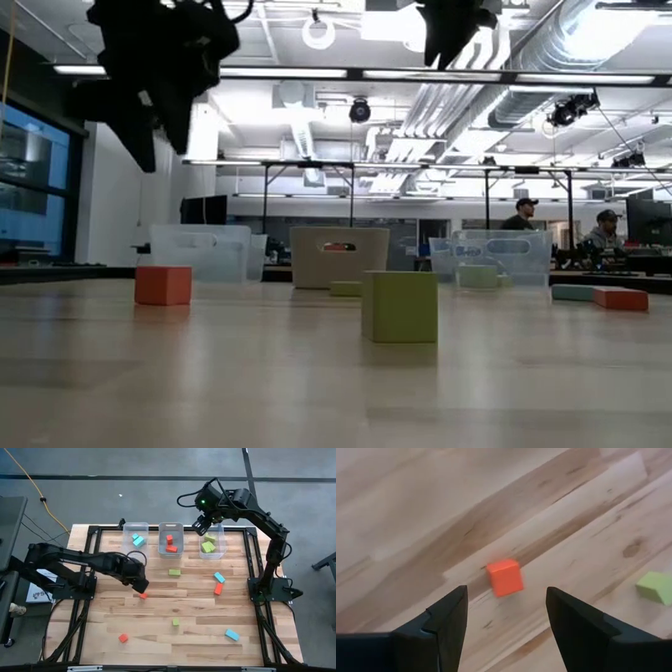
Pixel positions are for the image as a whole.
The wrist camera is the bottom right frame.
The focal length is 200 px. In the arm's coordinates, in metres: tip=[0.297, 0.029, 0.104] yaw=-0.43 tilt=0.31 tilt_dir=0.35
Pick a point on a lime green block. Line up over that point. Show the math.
Lime green block: at (659, 586)
Where the gripper would land: (481, 566)
Gap right in the picture ≈ 0.224 m
Gap up in the picture ≈ -0.032 m
Picture right, in the arm's axes = (cos(yaw), sin(yaw)) = (cos(-0.43), sin(-0.43)) = (0.909, -0.417)
Picture up, in the arm's axes = (-sin(yaw), cos(yaw)) = (0.417, 0.909)
Move = gap right × picture right + gap up × picture up = 0.224 × (0.909, -0.417) + (-0.032) × (0.417, 0.909) = (0.190, -0.122) m
Goal = tip + move = (0.297, 0.029) + (0.190, -0.122) = (0.487, -0.093) m
Distance to move = √(0.190² + (-0.122)²) = 0.226 m
Already lined up (within 0.02 m)? 0.226 ≥ 0.02, so no
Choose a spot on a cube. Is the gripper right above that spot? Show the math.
Cube: at (504, 576)
Where the gripper would land: (481, 566)
Gap right in the picture ≈ 0.019 m
Gap up in the picture ≈ -0.008 m
Picture right, in the arm's axes = (cos(yaw), sin(yaw)) = (cos(-0.43), sin(-0.43)) = (0.909, -0.417)
Picture up, in the arm's axes = (-sin(yaw), cos(yaw)) = (0.417, 0.909)
Move = gap right × picture right + gap up × picture up = 0.019 × (0.909, -0.417) + (-0.008) × (0.417, 0.909) = (0.014, -0.015) m
Goal = tip + move = (0.297, 0.029) + (0.014, -0.015) = (0.311, 0.014) m
Distance to move = √(0.014² + (-0.015)²) = 0.021 m
Lined up (within 0.02 m)? 0.021 ≥ 0.02, so no
